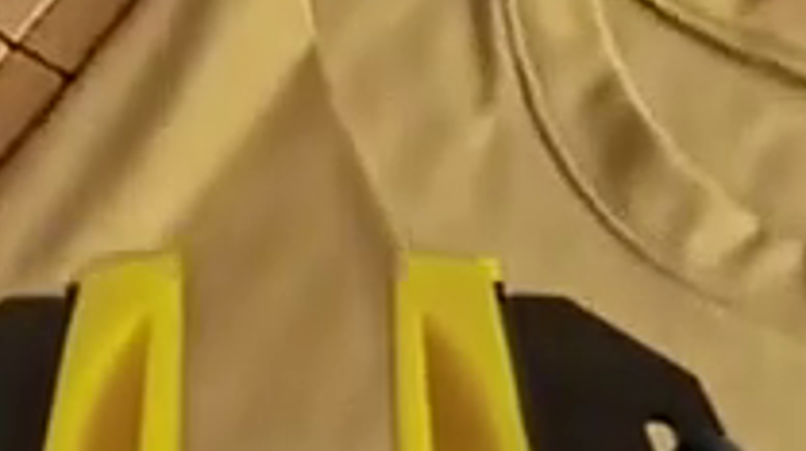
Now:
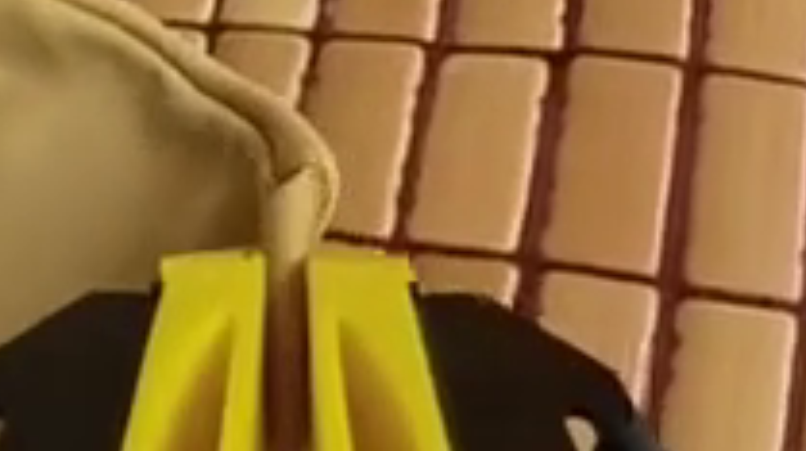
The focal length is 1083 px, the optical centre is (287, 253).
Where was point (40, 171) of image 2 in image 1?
out of view
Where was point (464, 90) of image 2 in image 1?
out of view
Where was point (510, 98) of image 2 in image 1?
out of view
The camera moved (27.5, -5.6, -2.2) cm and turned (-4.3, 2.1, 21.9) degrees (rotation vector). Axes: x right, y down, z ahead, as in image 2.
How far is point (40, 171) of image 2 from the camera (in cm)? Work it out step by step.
In image 1: out of view, so can't triangulate
Depth ~ 23.3 cm
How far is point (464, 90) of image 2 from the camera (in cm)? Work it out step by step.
In image 1: out of view, so can't triangulate
Depth ~ 20.8 cm
